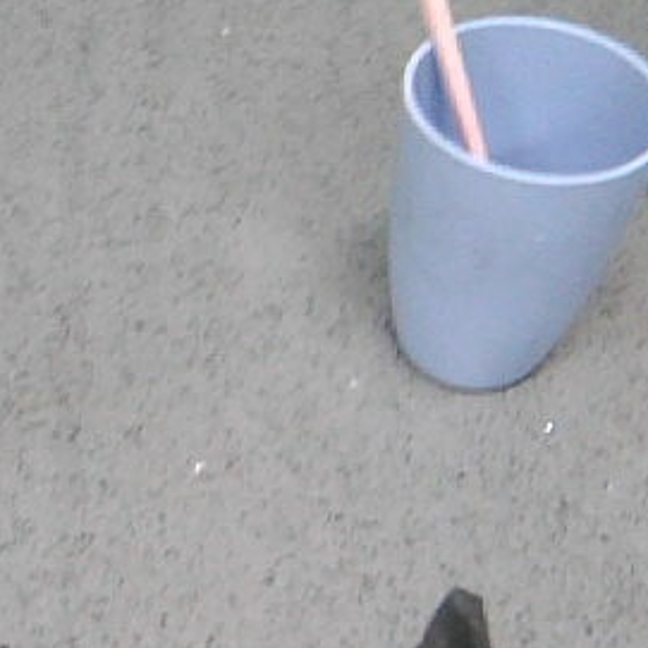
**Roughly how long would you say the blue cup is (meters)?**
0.115 m

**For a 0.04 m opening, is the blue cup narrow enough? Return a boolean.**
False

